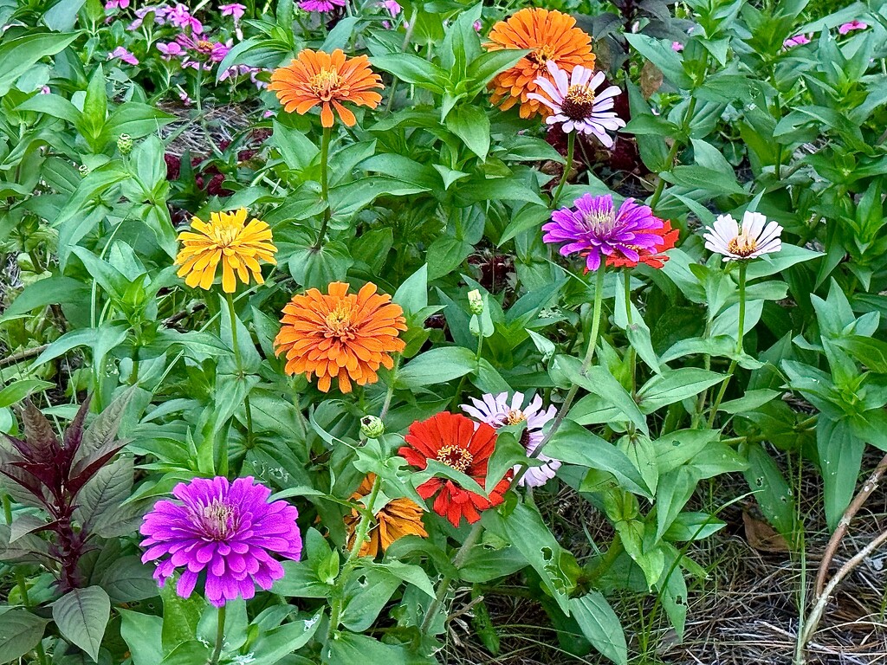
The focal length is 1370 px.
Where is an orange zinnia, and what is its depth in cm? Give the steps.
Position in the image: (340, 335)
Edge pixels: (274, 342), (405, 327)
Apparent span = √((405 − 274)² + (342 − 327)²) = 132 px
Physical span ≈ 8.3 cm
Depth = focal length × physical span ÷ apparent span = 1370 × 8.3 ÷ 132 = 86.1 cm
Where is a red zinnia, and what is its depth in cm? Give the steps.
Position in the image: (457, 455)
Edge pixels: (433, 416), (479, 519)
Apparent span = √((479 − 433)² + (519 − 416)²) = 113 px
Physical span ≈ 7.2 cm
Depth = focal length × physical span ÷ apparent span = 1370 × 7.2 ÷ 113 = 87.3 cm
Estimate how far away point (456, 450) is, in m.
0.882
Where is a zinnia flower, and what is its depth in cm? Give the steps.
Position in the image: (221, 539)
Edge pixels: (143, 542), (301, 537)
Apparent span = √((301 − 143)² + (542 − 537)²) = 158 px
Physical span ≈ 8.2 cm
Depth = focal length × physical span ÷ apparent span = 1370 × 8.2 ÷ 158 = 71.1 cm
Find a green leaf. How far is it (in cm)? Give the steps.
Position in the image: (595, 455)
Edge pixels: (554, 433), (652, 494)
Apparent span = √((652 − 554)² + (494 − 433)²) = 115 px
Physical span ≈ 7.2 cm
Depth = focal length × physical span ÷ apparent span = 1370 × 7.2 ÷ 115 = 85.8 cm
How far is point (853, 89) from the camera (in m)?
1.082
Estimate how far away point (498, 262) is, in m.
1.282
